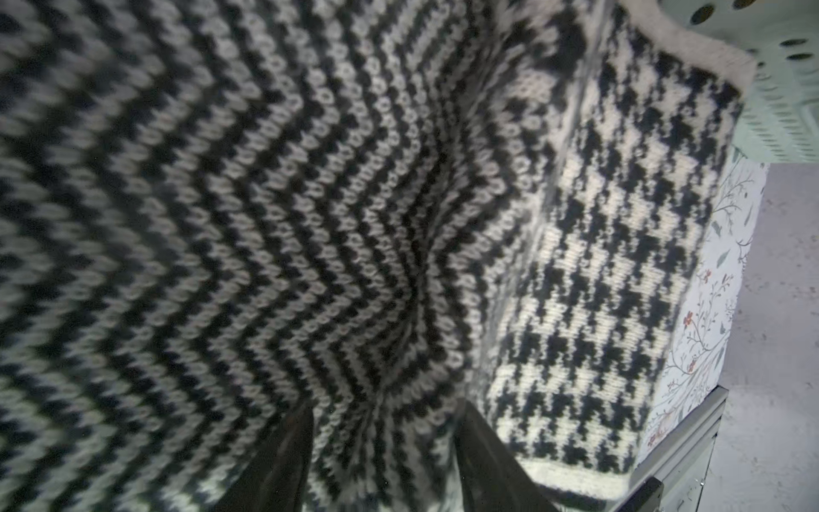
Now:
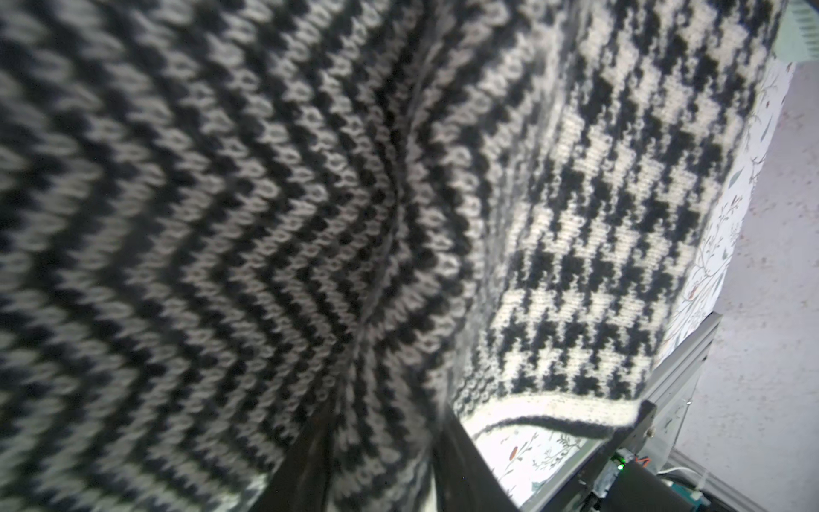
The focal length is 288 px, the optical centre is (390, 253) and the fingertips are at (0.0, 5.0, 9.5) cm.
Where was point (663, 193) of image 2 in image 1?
[636, 285]
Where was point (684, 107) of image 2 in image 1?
[648, 217]
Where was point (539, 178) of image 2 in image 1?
[525, 278]
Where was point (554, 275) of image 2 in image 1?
[541, 352]
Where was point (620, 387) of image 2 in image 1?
[608, 460]
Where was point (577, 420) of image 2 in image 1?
[568, 491]
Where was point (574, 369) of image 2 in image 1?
[563, 438]
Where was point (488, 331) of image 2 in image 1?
[484, 400]
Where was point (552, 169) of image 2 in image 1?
[536, 268]
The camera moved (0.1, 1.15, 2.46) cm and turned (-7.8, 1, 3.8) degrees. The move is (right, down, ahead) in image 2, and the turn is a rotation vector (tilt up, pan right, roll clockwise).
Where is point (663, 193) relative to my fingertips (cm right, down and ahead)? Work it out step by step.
Match in image 1: (636, 285)
Lens distortion: small
Corrected for the turn = (636, 285) rotated by (7.8, -1, -3.8) degrees = (627, 230)
Shift in y = 230 - 193 = 37 px
Pixels from centre = 230 - 253 = -23 px
Depth = (focal length × move down - pixels from centre × move ahead) / shift = (288 × 1.15 - (-23) × 2.46) / 37 = (331.2 - (-56.58)) / 37 = 387.78 / 37 = 10.5 cm
Right of the camera ≈ 10.1 cm
Down from the camera ≈ -2.1 cm
From the fingertips = (right, down, depth) - fingertips = (10.1, -2.1, 10.5) - (0.0, 5.0, 9.5) = (10.1, -7.1, 1.0) cm
Between the fingers? no
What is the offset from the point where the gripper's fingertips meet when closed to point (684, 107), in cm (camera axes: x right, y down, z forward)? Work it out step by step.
Match in image 1: (648, 217)
Lens distortion: small, but non-square pixels can throw off triangulation
Estimated depth ≈ 10.3 cm
Right of the camera ≈ 10.6 cm
Down from the camera ≈ -4.9 cm
From the fingertips = (right, down, depth) - fingertips = (10.6, -4.9, 10.3) - (0.0, 5.0, 9.5) = (10.6, -9.9, 0.8) cm
Between the fingers? no
